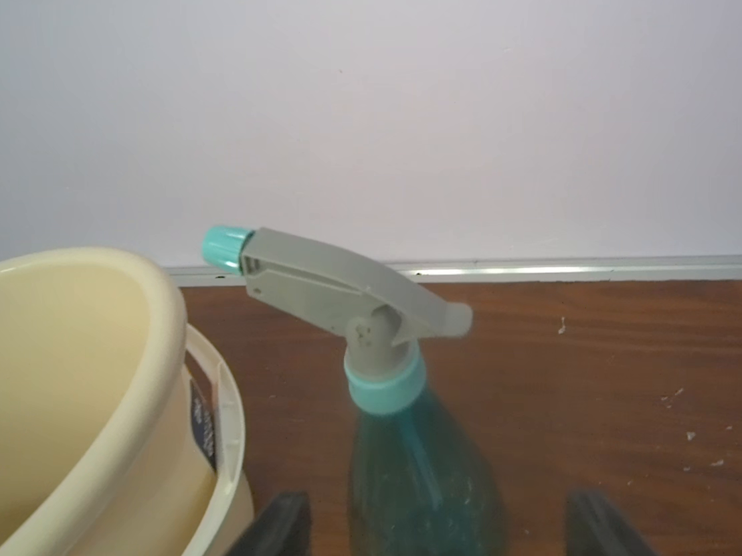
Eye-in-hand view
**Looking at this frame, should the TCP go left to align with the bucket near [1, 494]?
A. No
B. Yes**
B.

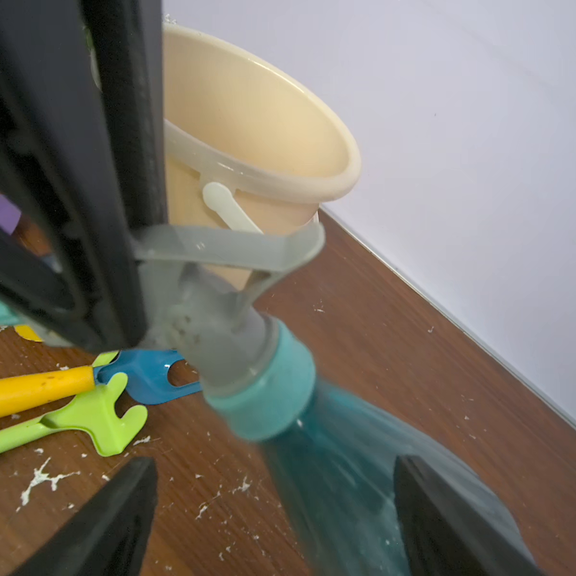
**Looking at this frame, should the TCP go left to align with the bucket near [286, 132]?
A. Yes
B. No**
B.

